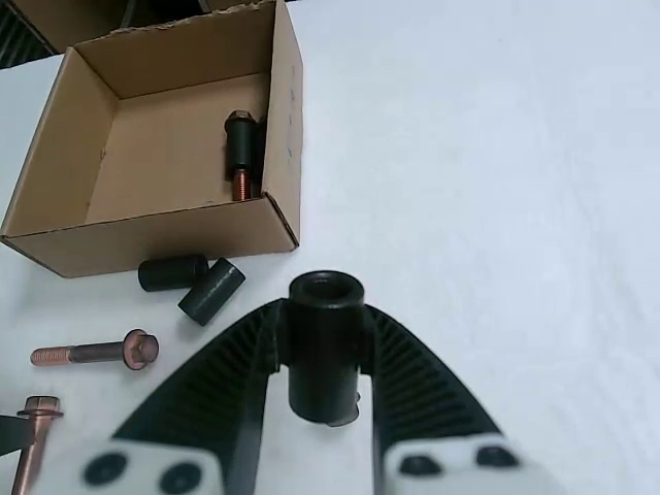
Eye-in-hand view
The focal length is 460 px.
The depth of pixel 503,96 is 28.3 cm.
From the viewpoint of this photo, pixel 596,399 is 19.4 cm away.
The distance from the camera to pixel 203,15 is 30.1 cm.
